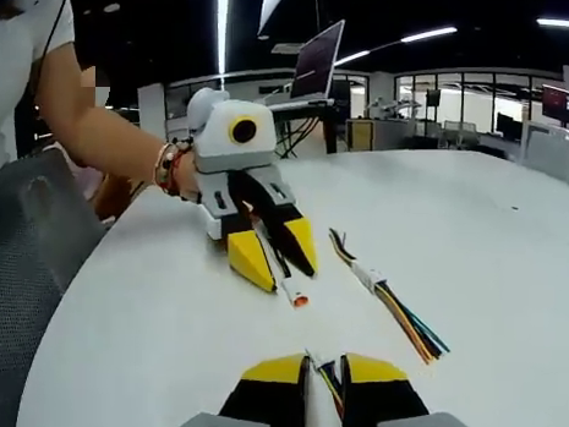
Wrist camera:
Which one is closer to the lens, the white table at (532, 262) or the point at (312, 337), in this image?
Answer:
point at (312, 337)
Tell me the distance from the viewpoint to the laptop at (317, 60). Use centimeters. Just the number.
Answer:
69
i need the depth for the point at (284, 329)
Use centimeters. Just the number.
Answer:
14
Guess how far the point at (174, 118) is from the lens. Use centimeters. Just the number.
Answer:
556
closest to cam between the point at (430, 376) and the point at (169, 131)?
Answer:
point at (430, 376)
Camera-to-point at (350, 370) range? Use centimeters. Just the number.
Answer:
9
Where along the depth axis is the point at (504, 77), counting from the camera? Use centimeters. Just the number.
Answer:
347
